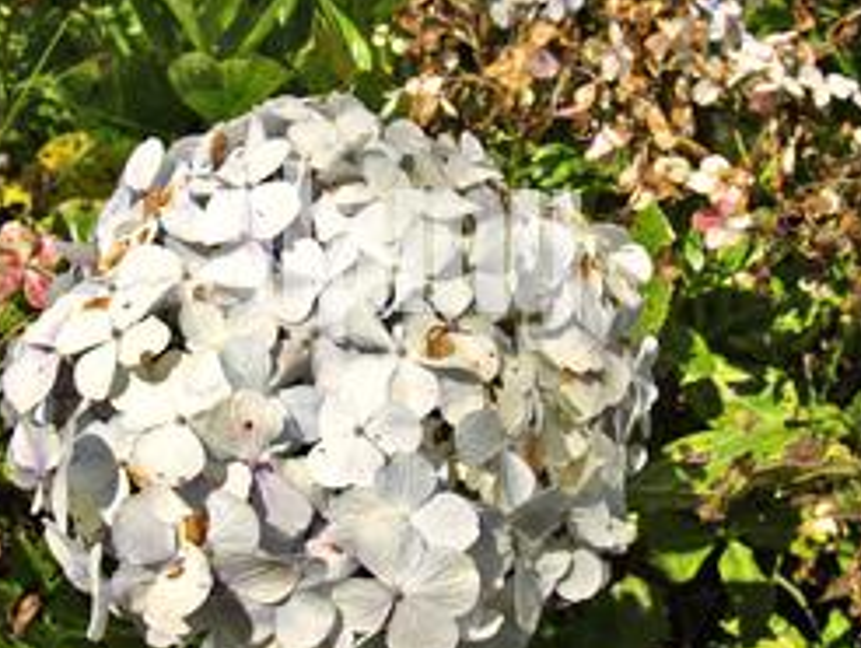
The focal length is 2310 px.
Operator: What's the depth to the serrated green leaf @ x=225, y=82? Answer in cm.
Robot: The camera sees the serrated green leaf @ x=225, y=82 at a depth of 87.7 centimetres.
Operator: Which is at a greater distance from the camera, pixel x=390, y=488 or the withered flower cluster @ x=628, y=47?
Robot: For pixel x=390, y=488 versus the withered flower cluster @ x=628, y=47, the deeper object is the withered flower cluster @ x=628, y=47.
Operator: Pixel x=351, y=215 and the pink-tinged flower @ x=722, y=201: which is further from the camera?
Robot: In this photo, of pixel x=351, y=215 and the pink-tinged flower @ x=722, y=201, the more distant one is the pink-tinged flower @ x=722, y=201.
